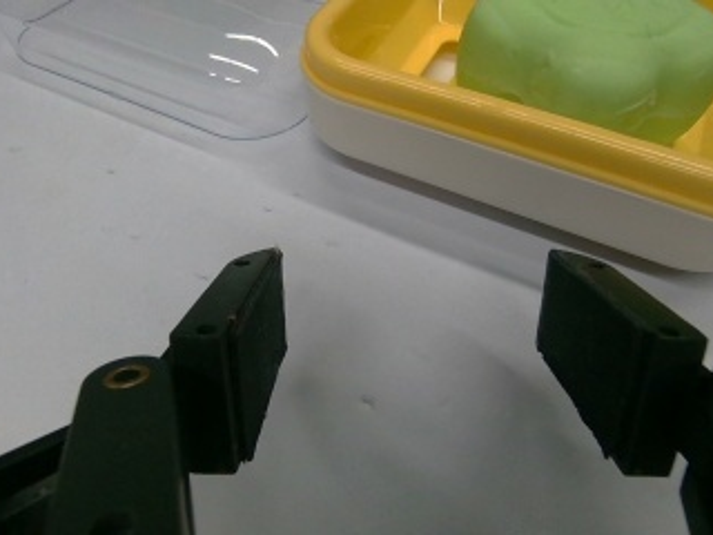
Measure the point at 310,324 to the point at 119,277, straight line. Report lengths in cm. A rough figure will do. Around 5 cm.
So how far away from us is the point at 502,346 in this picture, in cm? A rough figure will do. Around 12 cm.
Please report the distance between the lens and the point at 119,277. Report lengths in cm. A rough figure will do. Around 13 cm.
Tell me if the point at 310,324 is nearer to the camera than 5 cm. Nope.
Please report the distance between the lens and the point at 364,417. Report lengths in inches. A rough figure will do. Around 4 in.
